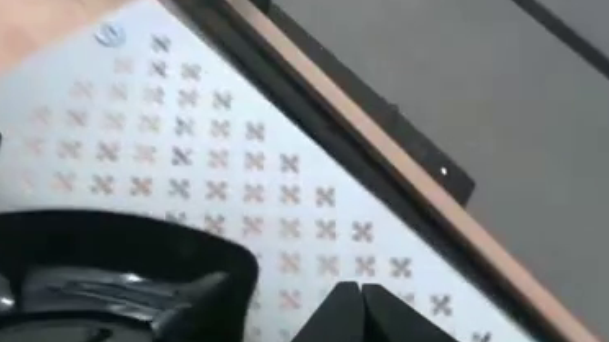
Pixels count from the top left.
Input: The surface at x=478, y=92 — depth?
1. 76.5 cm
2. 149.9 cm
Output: 2
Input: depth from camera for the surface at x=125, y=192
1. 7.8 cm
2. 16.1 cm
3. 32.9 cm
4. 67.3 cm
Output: 2
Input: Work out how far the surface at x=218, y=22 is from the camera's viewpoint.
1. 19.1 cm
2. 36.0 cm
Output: 2
